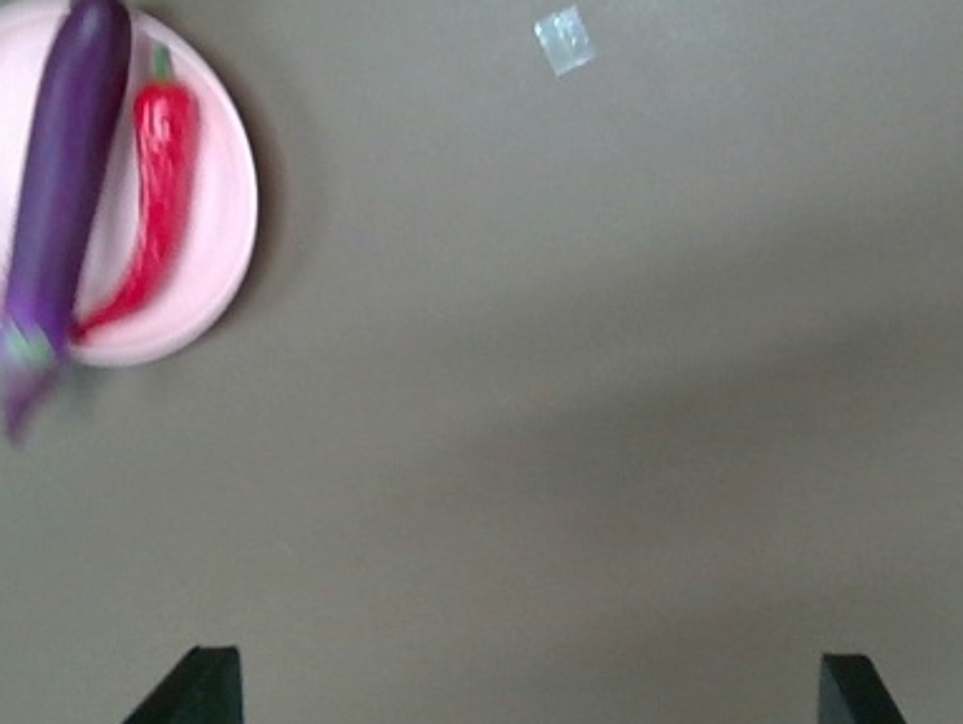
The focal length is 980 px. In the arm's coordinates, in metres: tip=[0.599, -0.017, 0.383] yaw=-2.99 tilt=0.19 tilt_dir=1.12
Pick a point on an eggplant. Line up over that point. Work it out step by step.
Eggplant: pixel (81, 76)
Going straight down, the gripper lands at: (652, 244)
Error right in the image ≈ -0.284 m
Error up in the image ≈ 0.099 m
Image right, in the arm's axes = (cos(yaw), sin(yaw)) = (cos(-2.99), sin(-2.99)) = (-0.989, -0.151)
Image up, in the arm's axes = (-sin(yaw), cos(yaw)) = (0.151, -0.989)
Move = error right × image right + error up × image up = -0.284 × (-0.989, -0.151) + 0.099 × (0.151, -0.989) = (0.296, -0.055) m
Target = tip + move = (0.599, -0.017) + (0.296, -0.055) = (0.895, -0.072) m
Distance to move = √(0.296² + (-0.055)²) = 0.301 m
Lined up before the move (within 0.02 m)? 0.301 ≥ 0.02, so no
